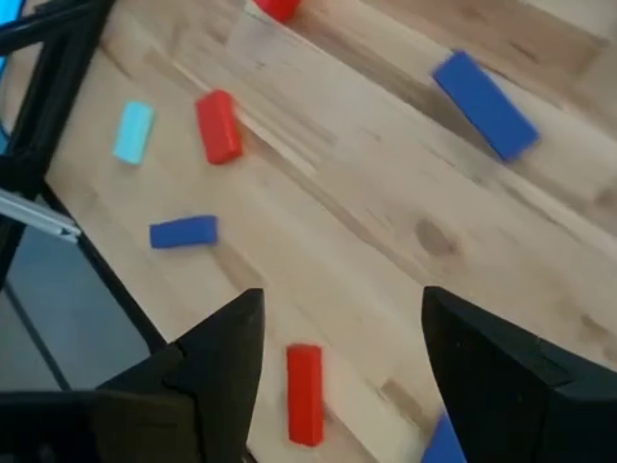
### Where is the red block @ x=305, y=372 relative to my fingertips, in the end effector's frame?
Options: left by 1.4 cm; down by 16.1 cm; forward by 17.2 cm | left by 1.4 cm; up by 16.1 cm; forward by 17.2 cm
left by 1.4 cm; down by 16.1 cm; forward by 17.2 cm

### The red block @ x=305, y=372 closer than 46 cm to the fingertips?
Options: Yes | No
Yes

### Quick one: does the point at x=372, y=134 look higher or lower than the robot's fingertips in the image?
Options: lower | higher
higher

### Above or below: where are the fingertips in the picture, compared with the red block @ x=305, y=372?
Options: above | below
above

